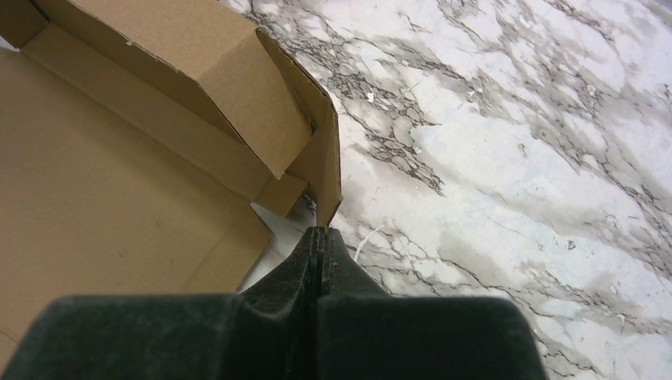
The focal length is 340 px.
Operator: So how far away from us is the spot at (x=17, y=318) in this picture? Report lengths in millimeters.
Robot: 186mm
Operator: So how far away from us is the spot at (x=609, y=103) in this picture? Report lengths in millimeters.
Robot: 302mm
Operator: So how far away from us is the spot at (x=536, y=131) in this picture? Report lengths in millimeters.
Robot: 280mm
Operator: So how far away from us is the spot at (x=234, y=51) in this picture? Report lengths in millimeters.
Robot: 104mm
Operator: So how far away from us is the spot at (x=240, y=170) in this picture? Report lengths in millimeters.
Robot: 225mm
